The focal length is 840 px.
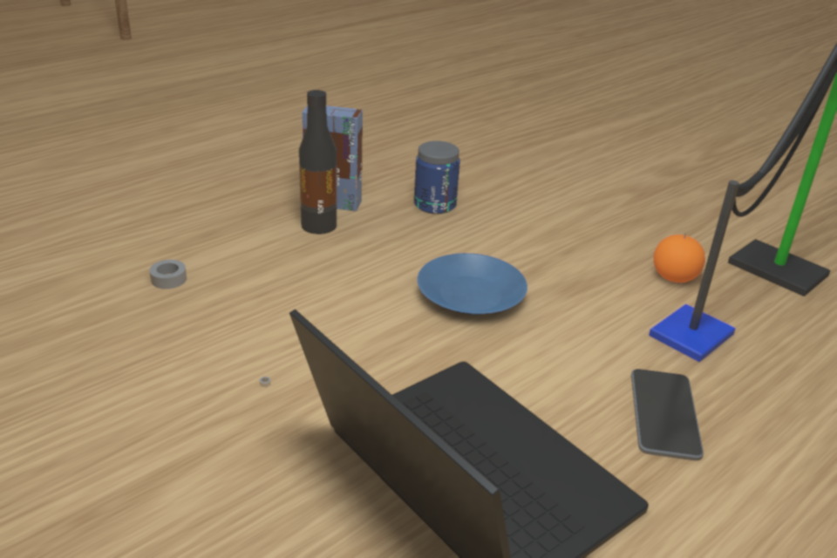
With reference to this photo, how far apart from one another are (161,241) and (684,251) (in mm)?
815

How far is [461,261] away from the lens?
1293mm

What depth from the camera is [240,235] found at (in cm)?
136.1

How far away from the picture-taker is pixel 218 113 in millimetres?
1788

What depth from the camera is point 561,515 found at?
0.880m

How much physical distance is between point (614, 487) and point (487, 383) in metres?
0.213

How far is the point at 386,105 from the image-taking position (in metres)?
1.874

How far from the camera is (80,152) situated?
5.238ft

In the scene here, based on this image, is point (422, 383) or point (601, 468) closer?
point (601, 468)

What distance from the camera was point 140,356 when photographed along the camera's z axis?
1089 millimetres

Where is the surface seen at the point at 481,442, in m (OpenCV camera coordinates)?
(0.073, 0.189, 0.967)

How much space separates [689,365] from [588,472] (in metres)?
0.278

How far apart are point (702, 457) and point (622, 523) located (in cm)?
16.0

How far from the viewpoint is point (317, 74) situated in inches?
79.72

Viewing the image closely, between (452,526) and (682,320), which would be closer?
(452,526)

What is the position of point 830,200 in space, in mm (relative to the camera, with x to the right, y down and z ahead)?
(777, -149, 1578)

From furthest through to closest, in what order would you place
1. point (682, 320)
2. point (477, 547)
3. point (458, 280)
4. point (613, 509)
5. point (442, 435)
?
1. point (458, 280)
2. point (682, 320)
3. point (442, 435)
4. point (613, 509)
5. point (477, 547)
